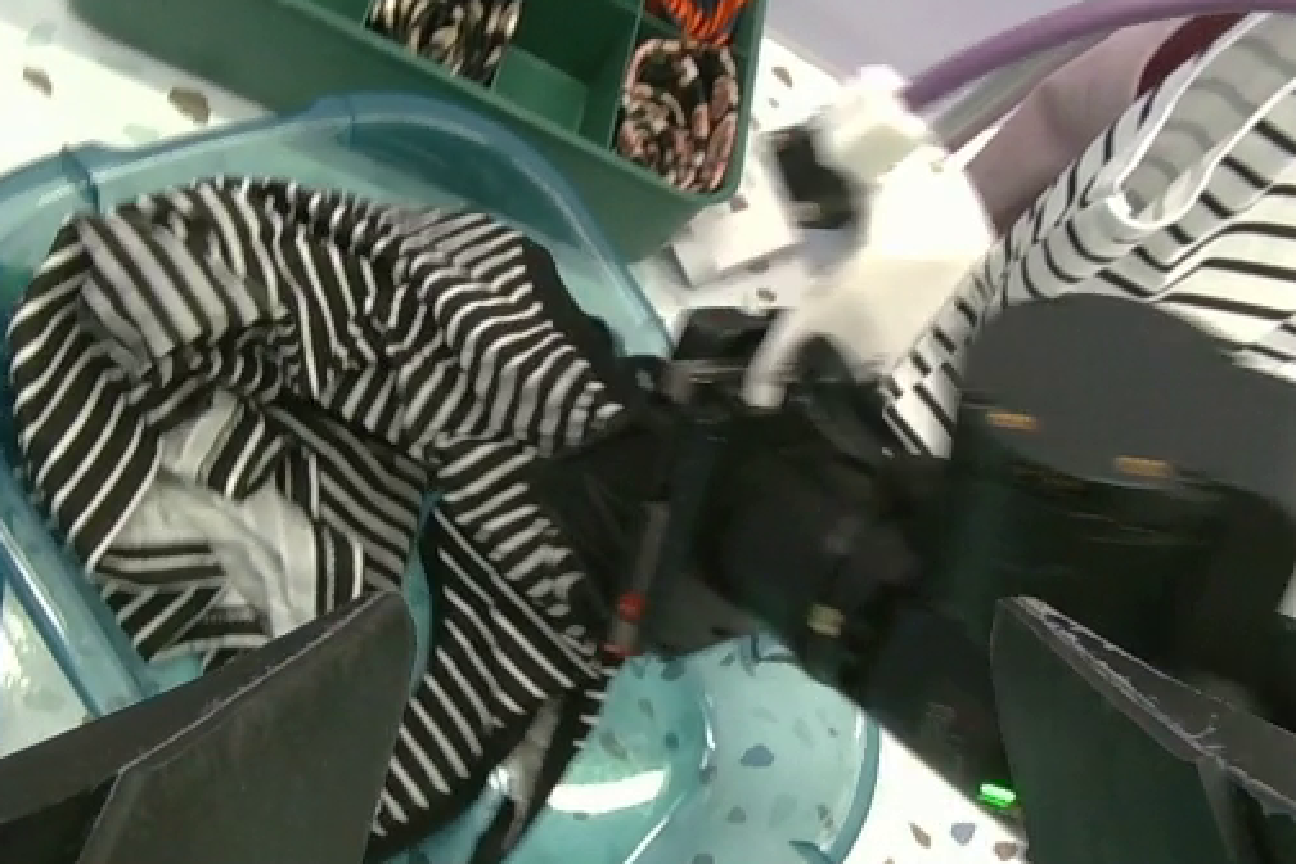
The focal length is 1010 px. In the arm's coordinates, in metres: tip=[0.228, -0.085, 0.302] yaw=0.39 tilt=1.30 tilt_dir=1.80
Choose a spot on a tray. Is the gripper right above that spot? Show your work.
Tray: at (261, 14)
Spot straight below the gripper: (321, 792)
Gap right in the picture ≈ -0.084 m
Gap up in the picture ≈ 0.293 m
Picture right, in the arm's axes = (cos(yaw), sin(yaw)) = (cos(0.39), sin(0.39)) = (0.925, 0.380)
Picture up, in the arm's axes = (-sin(yaw), cos(yaw)) = (-0.380, 0.925)
Move = gap right · picture right + gap up · picture up = -0.084 · (0.925, 0.380) + 0.293 · (-0.380, 0.925) = (-0.189, 0.239) m
Target = tip + move = (0.228, -0.085) + (-0.189, 0.239) = (0.039, 0.154) m
Distance to move = √((-0.189)² + 0.239²) = 0.305 m
Lined up (within 0.02 m)? 0.305 ≥ 0.02, so no
